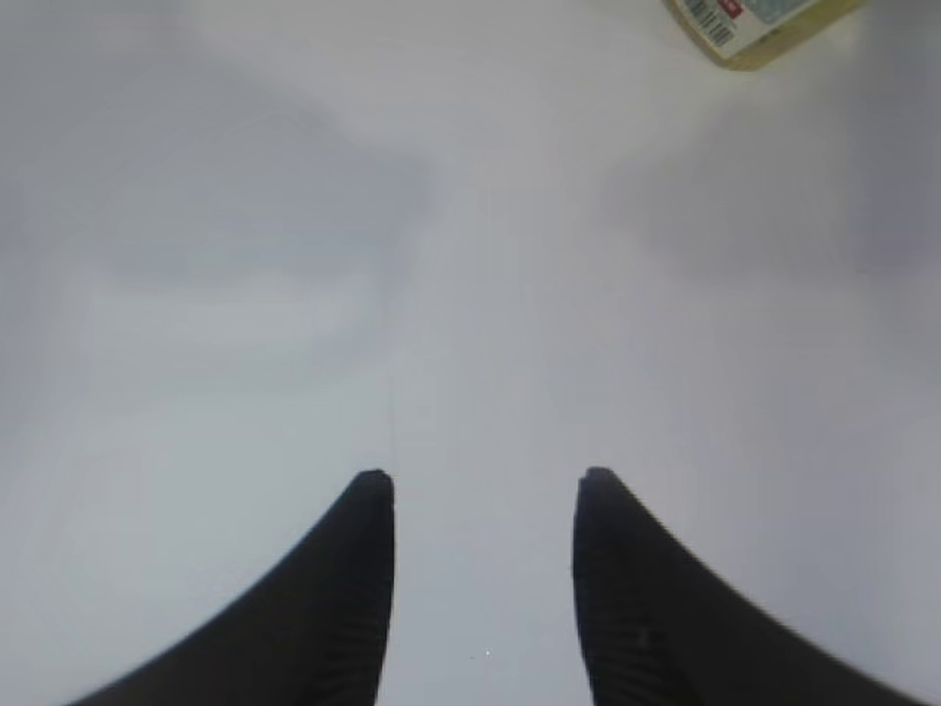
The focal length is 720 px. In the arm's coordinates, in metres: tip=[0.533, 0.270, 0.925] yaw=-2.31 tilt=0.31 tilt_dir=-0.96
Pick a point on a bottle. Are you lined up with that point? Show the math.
Bottle: pixel (743, 33)
Spot straight below the gripper: (452, 388)
Offset right in the picture ≈ 0.091 m
Offset up in the picture ≈ 0.118 m
Picture right, in the arm's axes = (cos(yaw), sin(yaw)) = (cos(-2.31), sin(-2.31)) = (-0.674, -0.739)
Picture up, in the arm's axes = (-sin(yaw), cos(yaw)) = (0.739, -0.674)
Move = offset right · picture right + offset up · picture up = 0.091 · (-0.674, -0.739) + 0.118 · (0.739, -0.674) = (0.026, -0.147) m
Goal = tip + move = (0.533, 0.270) + (0.026, -0.147) = (0.559, 0.123) m
Length of the move = √(0.026² + (-0.147)²) = 0.149 m
Lined up (within 0.02 m)? 0.149 ≥ 0.02, so no
